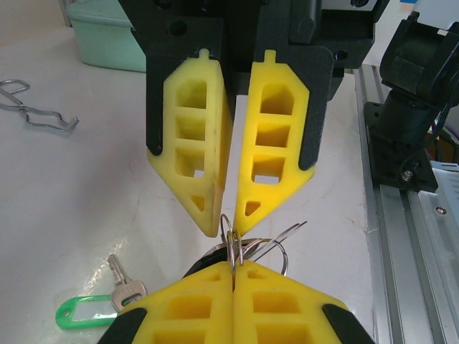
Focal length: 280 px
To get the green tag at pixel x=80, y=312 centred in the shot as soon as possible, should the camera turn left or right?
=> left
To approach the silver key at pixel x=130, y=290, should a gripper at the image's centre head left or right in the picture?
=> left
